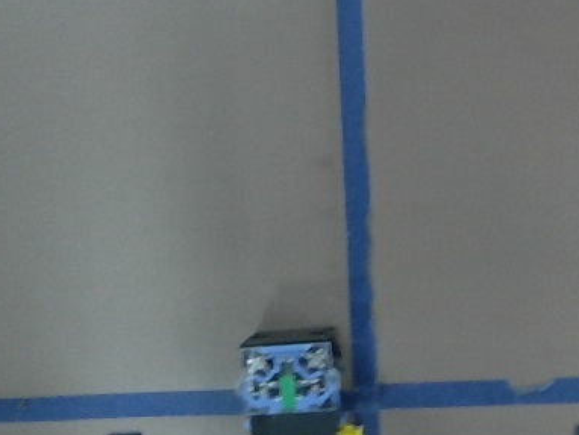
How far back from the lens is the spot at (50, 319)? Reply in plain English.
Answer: It's about 29 cm away.
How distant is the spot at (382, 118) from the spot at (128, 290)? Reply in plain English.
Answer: I get 12 cm.
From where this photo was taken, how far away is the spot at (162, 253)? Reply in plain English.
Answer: Close to 28 cm.
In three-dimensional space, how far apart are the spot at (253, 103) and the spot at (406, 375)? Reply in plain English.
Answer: About 12 cm.
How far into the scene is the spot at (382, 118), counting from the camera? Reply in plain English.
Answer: The camera is 27 cm from the spot at (382, 118).
